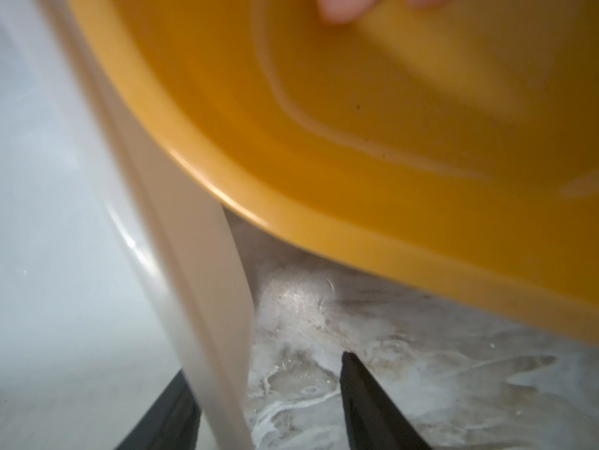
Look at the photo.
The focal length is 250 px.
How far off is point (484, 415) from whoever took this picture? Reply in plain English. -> 0.133m, roughly.
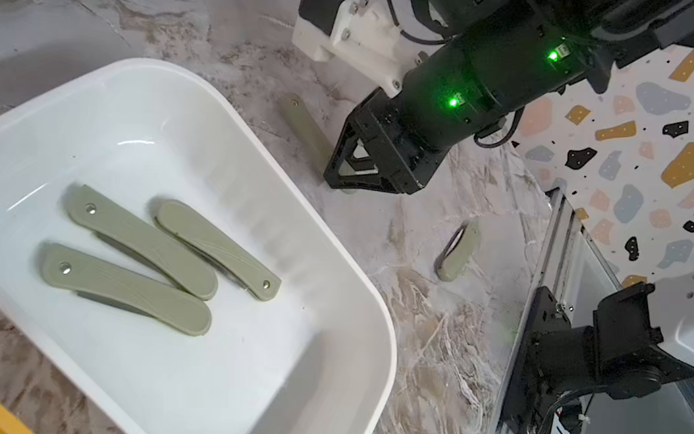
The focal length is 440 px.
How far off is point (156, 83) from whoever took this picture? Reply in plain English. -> 0.256m, roughly.
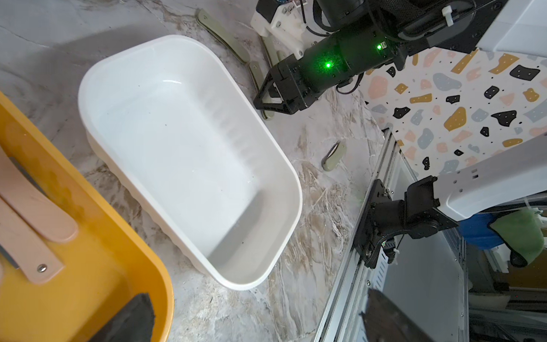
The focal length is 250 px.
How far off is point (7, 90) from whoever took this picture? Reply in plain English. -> 0.198m, roughly.
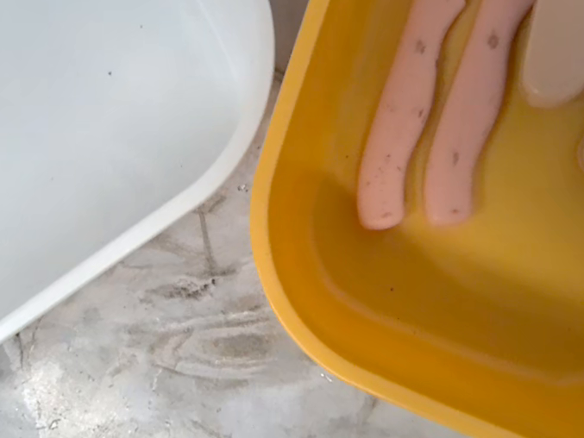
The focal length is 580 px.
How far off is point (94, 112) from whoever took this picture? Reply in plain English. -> 0.241m, roughly.
